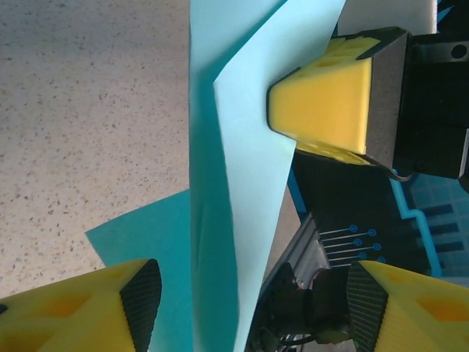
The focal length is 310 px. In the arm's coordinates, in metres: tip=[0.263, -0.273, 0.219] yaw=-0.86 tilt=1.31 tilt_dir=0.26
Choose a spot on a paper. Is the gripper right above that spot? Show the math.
Paper: pixel (239, 174)
Where the gripper would land: (224, 279)
Error right in the picture ≈ -0.011 m (measured in the arm's xy plane; from this camera angle, the point appears right of the landing spot)
Error up in the picture ≈ 0.030 m
Picture right, in the arm's axes = (cos(yaw), sin(yaw)) = (cos(-0.86), sin(-0.86)) = (0.652, -0.758)
Picture up, in the arm's axes = (-sin(yaw), cos(yaw)) = (0.758, 0.652)
Move = error right × picture right + error up × picture up = -0.011 × (0.652, -0.758) + 0.030 × (0.758, 0.652) = (0.016, 0.028) m
Target = tip + move = (0.263, -0.273) + (0.016, 0.028) = (0.279, -0.245) m
Length of the move = √(0.016² + 0.028²) = 0.032 m
Lined up (within 0.02 m)? 0.032 ≥ 0.02, so no
